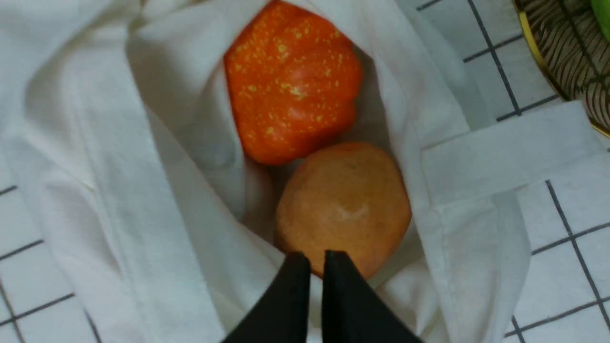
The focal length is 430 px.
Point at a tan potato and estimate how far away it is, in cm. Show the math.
Position in the image: (346, 205)
Endpoints: (293, 172), (398, 247)
Apparent size = sqrt((398 - 293)**2 + (247 - 172)**2) = 129 px
Real size ~ 6.0 cm
Distance = focal length * real size / apparent size = 430 * 6.0 / 129 = 20.0 cm
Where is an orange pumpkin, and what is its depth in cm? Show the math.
Position in the image: (290, 80)
Endpoints: (230, 98), (357, 56)
Apparent size = sqrt((357 - 230)**2 + (98 - 56)**2) = 134 px
Real size ~ 6.5 cm
Distance = focal length * real size / apparent size = 430 * 6.5 / 134 = 20.9 cm
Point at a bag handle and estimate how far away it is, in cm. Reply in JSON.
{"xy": [504, 152], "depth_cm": 16.2}
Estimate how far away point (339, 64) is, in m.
0.20
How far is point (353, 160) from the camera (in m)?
0.19
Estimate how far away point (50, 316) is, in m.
0.27
